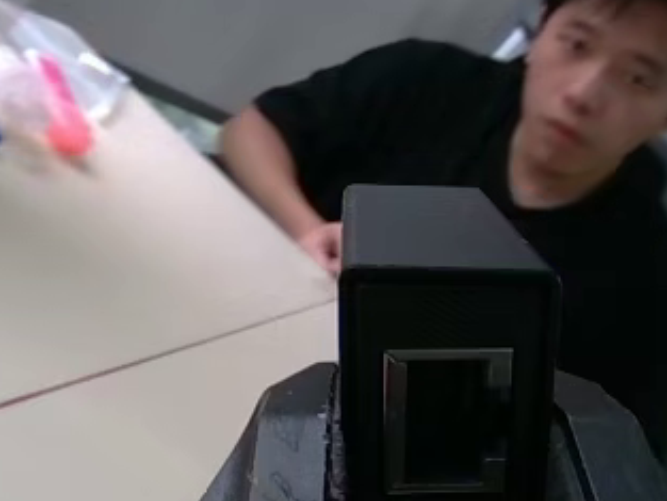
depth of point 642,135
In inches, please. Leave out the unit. 34.8
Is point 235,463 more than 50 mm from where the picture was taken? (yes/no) Yes.
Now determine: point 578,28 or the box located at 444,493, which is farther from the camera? point 578,28
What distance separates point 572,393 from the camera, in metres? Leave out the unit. 0.083
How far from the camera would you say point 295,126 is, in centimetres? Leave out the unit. 98.4
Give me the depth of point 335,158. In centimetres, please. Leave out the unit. 98.3
